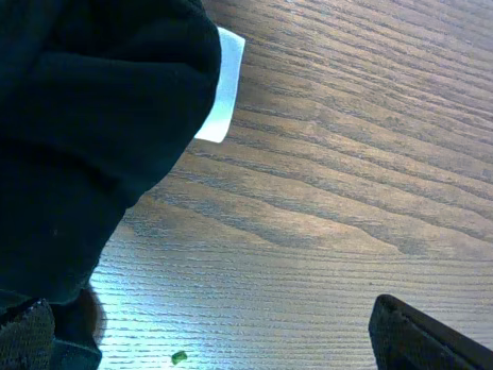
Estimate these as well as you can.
Relative to the gripper, where exactly is the black garment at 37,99: left/right, above/below, ahead/behind?
Move the gripper 5.6 cm to the left, 4.9 cm up and 4.9 cm forward.
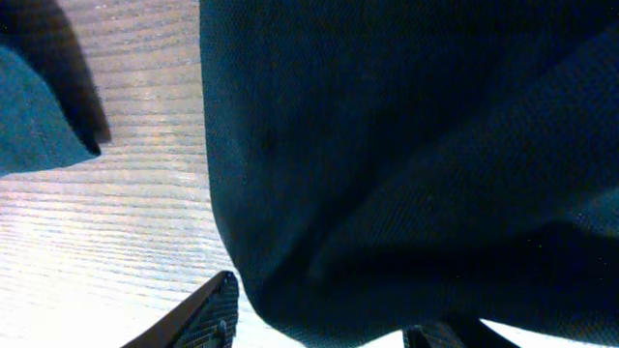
Relative to the gripper, where exactly is the black cloth at 413,116: left/right, above/below, ahead/behind?
Move the gripper 2.5 cm to the right, 5.2 cm up and 0.3 cm forward.
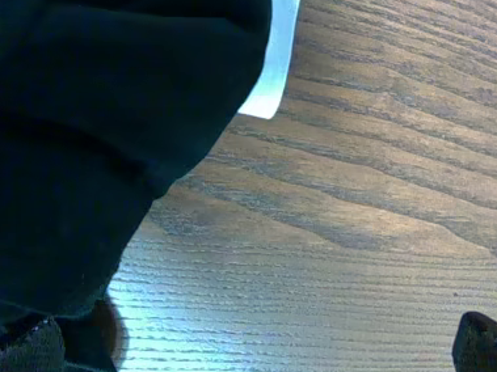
Relative to the gripper, where exactly is the dark garment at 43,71: left/right, above/below, ahead/behind?
Move the gripper 5.6 cm to the left, 4.9 cm up and 4.9 cm forward.
